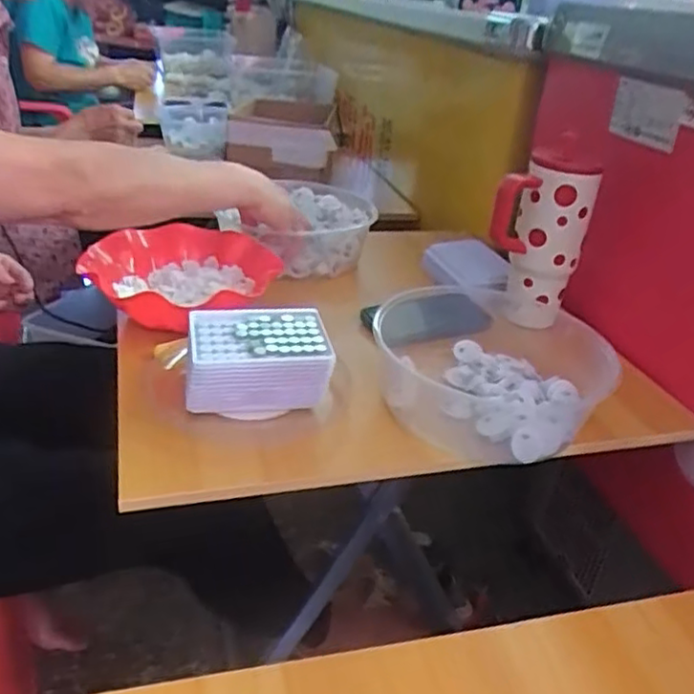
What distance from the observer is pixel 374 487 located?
0.83 metres

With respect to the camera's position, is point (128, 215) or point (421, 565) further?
point (421, 565)

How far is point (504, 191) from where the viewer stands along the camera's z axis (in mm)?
902

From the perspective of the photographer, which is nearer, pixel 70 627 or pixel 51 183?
pixel 51 183

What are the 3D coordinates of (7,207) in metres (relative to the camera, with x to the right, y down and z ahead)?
(-0.377, -0.154, 0.735)

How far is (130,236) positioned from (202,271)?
0.14 m

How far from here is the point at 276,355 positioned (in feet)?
2.07

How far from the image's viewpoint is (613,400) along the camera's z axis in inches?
25.85

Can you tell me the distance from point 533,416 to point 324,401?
0.21 metres

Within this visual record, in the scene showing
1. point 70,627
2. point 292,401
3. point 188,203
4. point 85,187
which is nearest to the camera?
point 292,401

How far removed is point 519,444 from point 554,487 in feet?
1.95

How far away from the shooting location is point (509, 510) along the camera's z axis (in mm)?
1195

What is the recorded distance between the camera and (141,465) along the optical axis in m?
0.59

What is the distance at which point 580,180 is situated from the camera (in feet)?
2.94

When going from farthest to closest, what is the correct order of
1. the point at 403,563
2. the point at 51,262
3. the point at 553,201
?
the point at 51,262 > the point at 403,563 > the point at 553,201

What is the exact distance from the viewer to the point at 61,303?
1592mm

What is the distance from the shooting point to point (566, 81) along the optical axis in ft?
4.10

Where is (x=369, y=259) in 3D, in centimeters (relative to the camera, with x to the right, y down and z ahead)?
(3.6, -14.2, 107.5)

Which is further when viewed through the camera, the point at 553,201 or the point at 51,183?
the point at 553,201

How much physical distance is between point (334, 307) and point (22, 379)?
44.5cm

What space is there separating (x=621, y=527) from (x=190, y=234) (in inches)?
34.69

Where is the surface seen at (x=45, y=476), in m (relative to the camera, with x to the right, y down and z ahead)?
(-0.337, 0.145, 0.740)

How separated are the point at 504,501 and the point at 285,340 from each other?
0.69 meters
